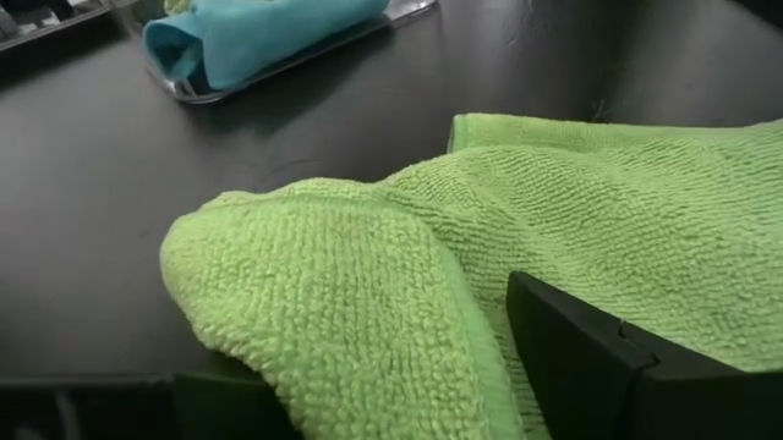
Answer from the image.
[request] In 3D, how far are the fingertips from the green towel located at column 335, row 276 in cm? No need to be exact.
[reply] 4
